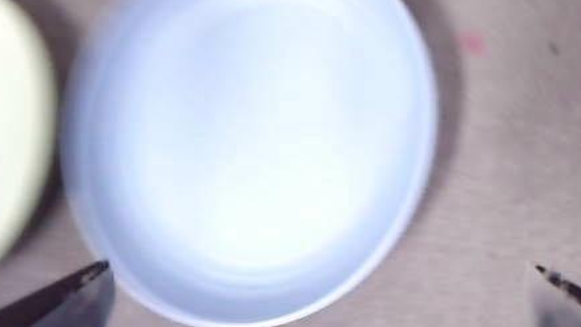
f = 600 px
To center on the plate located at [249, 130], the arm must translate left.
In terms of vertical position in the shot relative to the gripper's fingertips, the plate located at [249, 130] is further up.
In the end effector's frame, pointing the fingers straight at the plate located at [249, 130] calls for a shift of 0.045 metres left and 0.029 metres down.
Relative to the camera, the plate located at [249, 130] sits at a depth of 0.325 metres.
